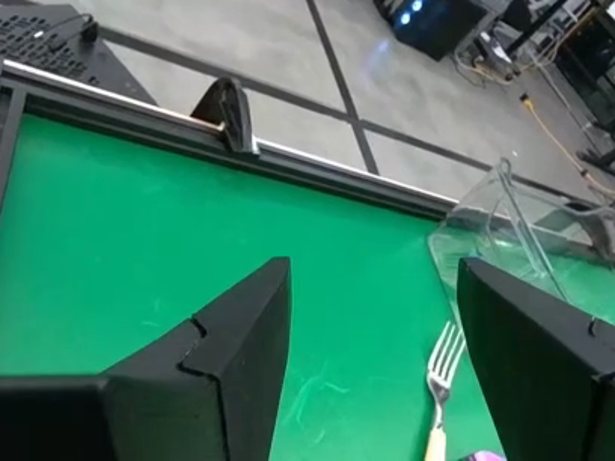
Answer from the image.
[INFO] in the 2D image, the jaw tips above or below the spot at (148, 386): above
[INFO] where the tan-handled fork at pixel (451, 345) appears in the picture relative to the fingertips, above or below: below
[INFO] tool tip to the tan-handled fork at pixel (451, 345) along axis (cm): 24
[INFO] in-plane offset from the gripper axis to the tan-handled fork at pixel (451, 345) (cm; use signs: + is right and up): (+9, -20)
